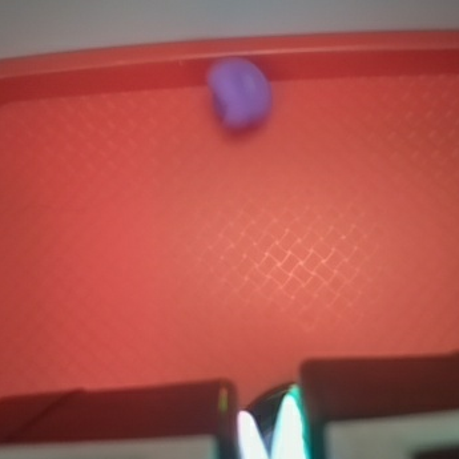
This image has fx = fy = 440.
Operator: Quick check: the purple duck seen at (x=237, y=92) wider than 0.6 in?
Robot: yep
